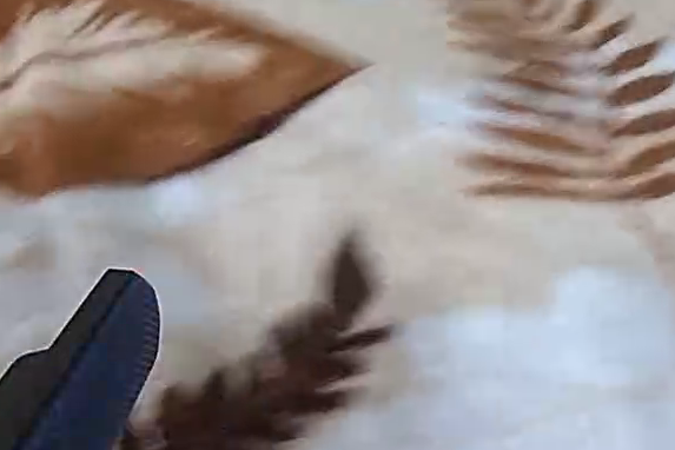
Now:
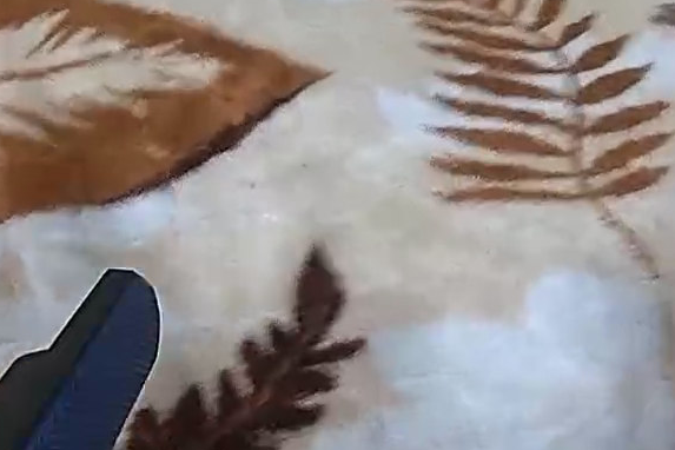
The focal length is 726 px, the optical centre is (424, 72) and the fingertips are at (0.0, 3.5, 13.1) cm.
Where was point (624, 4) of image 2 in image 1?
[659, 8]
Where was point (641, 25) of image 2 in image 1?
out of view
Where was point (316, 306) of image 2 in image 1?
[343, 294]
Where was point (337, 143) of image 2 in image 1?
[371, 134]
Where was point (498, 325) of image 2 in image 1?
[523, 319]
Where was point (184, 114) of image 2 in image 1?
[222, 100]
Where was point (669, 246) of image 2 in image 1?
out of view
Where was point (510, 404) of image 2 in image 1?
[531, 396]
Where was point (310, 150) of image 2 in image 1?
[344, 140]
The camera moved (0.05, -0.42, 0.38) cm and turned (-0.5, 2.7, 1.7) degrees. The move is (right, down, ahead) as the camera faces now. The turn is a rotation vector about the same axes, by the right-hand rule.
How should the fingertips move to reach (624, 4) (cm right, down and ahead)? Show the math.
Match in image 1: (659, 8)
Lens distortion: small
Without the rotation = (659, 8) rotated by (0.5, -2.7, -1.7) degrees = (620, -4)
Shift in y = -4 - 4 = -8 px, too small to triangulate
Depth by eye ≈ 36.8 cm
Right of the camera ≈ 10.5 cm
Down from the camera ≈ -3.6 cm
Offset = (right, down, depth) - fingertips = (10.5, -3.6, 36.8) - (0.0, 3.5, 13.1) = (10.5, -7.1, 23.7) cm
Between the fingers? no
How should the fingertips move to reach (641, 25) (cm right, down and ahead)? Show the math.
Match in image 1: out of view, so can't triangulate
Depth by eye ≈ 35.9 cm
Right of the camera ≈ 11.1 cm
Down from the camera ≈ -2.4 cm
Offset = (right, down, depth) - fingertips = (11.1, -2.4, 35.9) - (0.0, 3.5, 13.1) = (11.1, -5.9, 22.8) cm
Between the fingers? no
